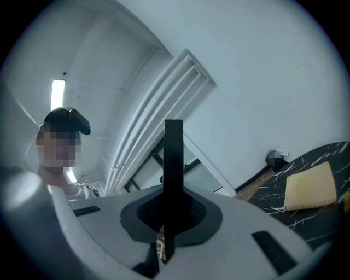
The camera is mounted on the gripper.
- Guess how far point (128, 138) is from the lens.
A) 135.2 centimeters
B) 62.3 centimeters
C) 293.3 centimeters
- A) 135.2 centimeters
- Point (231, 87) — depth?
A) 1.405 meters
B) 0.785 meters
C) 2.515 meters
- B) 0.785 meters
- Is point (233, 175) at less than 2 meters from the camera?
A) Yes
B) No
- A) Yes
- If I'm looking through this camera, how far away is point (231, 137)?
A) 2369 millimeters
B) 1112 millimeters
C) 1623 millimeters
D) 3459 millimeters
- B) 1112 millimeters
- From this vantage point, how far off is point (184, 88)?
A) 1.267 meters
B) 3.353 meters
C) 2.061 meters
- A) 1.267 meters
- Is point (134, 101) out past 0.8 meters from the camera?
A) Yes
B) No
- A) Yes
